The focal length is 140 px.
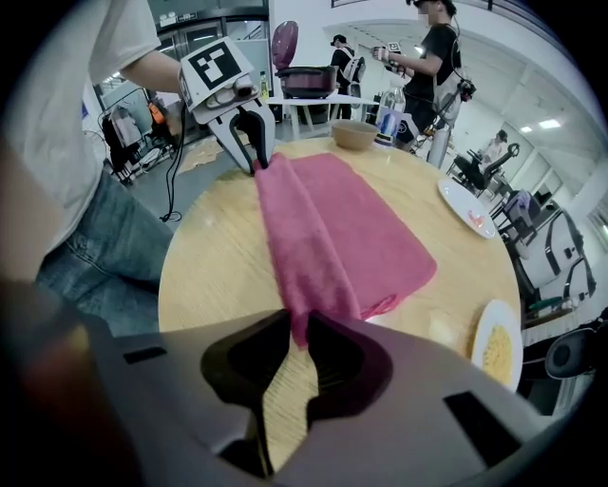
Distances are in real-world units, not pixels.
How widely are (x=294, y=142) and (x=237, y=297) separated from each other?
1.160 feet

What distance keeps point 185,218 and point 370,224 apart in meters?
0.253

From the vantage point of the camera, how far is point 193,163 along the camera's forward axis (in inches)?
70.94

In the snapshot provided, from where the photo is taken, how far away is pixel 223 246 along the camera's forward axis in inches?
5.81

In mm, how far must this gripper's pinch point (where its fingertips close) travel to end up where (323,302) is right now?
29

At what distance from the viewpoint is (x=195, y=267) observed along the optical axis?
0.133 m

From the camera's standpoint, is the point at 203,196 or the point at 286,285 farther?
the point at 203,196

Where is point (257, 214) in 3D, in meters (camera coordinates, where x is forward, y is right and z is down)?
(0.173, -0.056, -0.032)

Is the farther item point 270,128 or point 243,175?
point 243,175

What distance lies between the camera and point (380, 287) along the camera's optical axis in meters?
0.120

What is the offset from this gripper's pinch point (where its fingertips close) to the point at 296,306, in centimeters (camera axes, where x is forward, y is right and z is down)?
(1.4, 0.2, 0.7)

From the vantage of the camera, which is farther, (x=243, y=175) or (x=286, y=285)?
(x=243, y=175)

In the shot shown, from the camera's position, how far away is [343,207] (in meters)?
0.176

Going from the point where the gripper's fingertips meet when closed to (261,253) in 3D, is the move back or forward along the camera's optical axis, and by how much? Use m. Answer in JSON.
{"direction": "forward", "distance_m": 0.036}

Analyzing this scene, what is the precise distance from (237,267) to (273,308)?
0.177 feet

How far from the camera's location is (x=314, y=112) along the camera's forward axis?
2.470 meters

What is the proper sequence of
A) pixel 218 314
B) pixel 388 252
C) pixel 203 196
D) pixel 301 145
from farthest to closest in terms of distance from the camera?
1. pixel 301 145
2. pixel 203 196
3. pixel 388 252
4. pixel 218 314

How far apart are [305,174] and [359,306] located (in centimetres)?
20.1

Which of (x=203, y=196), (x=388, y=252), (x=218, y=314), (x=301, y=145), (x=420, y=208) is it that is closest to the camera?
(x=218, y=314)

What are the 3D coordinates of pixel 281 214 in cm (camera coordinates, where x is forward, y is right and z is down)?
(16.9, -2.5, -3.1)

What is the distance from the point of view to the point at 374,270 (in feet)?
0.424

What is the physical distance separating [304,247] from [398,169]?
26.6 cm

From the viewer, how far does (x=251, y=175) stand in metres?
0.226

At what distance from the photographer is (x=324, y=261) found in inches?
5.45

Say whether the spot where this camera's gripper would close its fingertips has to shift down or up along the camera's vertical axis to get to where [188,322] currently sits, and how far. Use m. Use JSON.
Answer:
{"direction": "down", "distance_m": 0.025}

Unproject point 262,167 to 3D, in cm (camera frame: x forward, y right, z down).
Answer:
(22.3, -6.7, -12.3)

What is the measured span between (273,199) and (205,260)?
11.1cm
